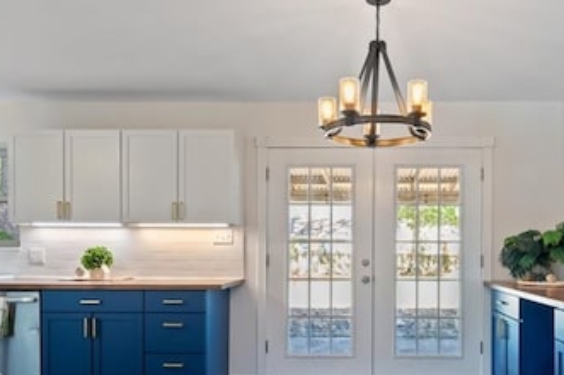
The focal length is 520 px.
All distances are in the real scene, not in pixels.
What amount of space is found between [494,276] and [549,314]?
1.04m

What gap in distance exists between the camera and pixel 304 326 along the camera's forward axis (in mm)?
4398

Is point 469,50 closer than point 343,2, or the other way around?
point 343,2

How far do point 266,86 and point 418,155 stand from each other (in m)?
1.38

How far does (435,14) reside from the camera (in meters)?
2.87

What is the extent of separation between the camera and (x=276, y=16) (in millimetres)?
3034

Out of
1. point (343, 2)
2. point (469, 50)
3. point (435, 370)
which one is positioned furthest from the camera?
point (435, 370)

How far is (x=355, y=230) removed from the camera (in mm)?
4415

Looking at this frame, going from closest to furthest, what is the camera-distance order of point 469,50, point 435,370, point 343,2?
point 343,2 → point 469,50 → point 435,370

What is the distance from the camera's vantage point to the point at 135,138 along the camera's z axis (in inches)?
179

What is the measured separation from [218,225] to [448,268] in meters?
2.00

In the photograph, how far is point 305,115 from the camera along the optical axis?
182 inches

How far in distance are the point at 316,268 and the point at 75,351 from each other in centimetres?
194

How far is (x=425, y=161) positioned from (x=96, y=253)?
285 centimetres

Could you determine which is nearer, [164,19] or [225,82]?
[164,19]

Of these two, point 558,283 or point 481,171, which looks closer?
point 558,283

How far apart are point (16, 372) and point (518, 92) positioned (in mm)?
4459

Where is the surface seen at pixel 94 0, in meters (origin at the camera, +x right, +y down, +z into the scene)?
(-0.94, -0.94, 3.03)

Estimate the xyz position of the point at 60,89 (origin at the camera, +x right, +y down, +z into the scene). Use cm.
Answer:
(-174, -75, 465)

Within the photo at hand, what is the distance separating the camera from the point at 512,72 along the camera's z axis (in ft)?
12.1

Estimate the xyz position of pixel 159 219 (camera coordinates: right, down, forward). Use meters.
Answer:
(-0.97, 0.28, 4.45)

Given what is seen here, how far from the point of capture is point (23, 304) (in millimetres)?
4102

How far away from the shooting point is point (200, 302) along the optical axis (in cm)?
394
